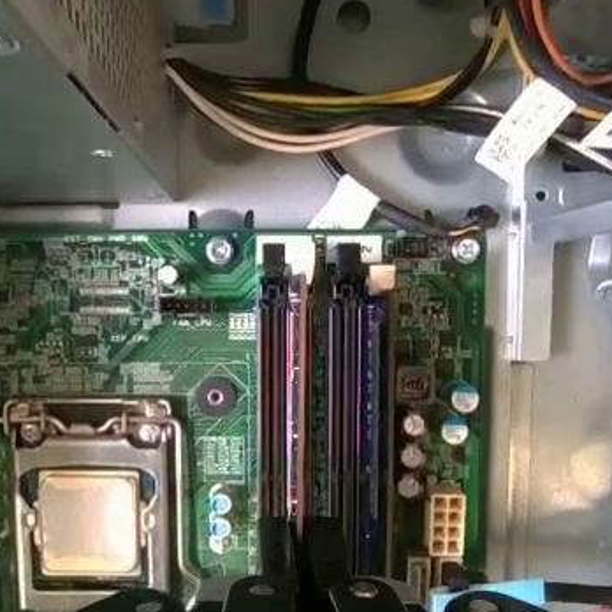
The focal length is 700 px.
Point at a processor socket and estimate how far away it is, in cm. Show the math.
Position in the image: (90, 526)
Edges: (87, 470), (87, 575)
Apparent size = 575 - 470 = 105 px
Actual size: about 3.3 cm
Distance = focal length * actual size / apparent size = 700 * 3.3 / 105 = 22.0 cm
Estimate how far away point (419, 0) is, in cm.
20.9
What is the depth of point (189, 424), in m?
0.21
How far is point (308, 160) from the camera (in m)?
0.21
